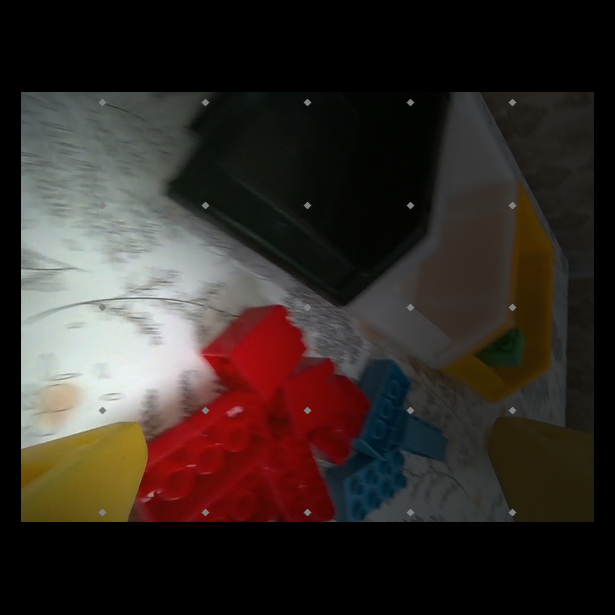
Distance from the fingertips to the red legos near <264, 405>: 9.2 centimeters.
